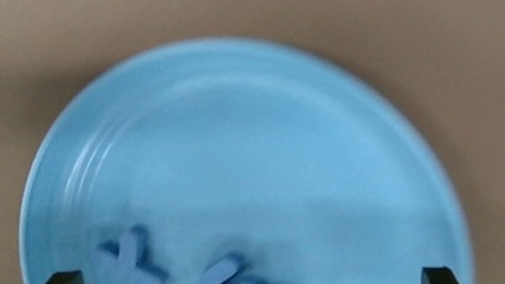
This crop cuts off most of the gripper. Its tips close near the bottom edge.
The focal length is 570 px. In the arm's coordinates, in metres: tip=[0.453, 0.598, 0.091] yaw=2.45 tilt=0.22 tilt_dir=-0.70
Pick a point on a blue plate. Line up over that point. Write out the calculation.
Blue plate: pixel (261, 142)
Where the gripper would land: (311, 182)
Gap right in the picture ≈ -0.022 m
Gap up in the picture ≈ 0.017 m
Picture right, in the arm's axes = (cos(yaw), sin(yaw)) = (cos(2.45), sin(2.45)) = (-0.770, 0.638)
Picture up, in the arm's axes = (-sin(yaw), cos(yaw)) = (-0.638, -0.770)
Move = gap right × picture right + gap up × picture up = -0.022 × (-0.770, 0.638) + 0.017 × (-0.638, -0.770) = (0.006, -0.027) m
New position = tip + move = (0.453, 0.598) + (0.006, -0.027) = (0.459, 0.571) m
Length of the move = √(0.006² + (-0.027)²) = 0.028 m
Lined up before the move (within 0.02 m)? 0.028 ≥ 0.02, so no
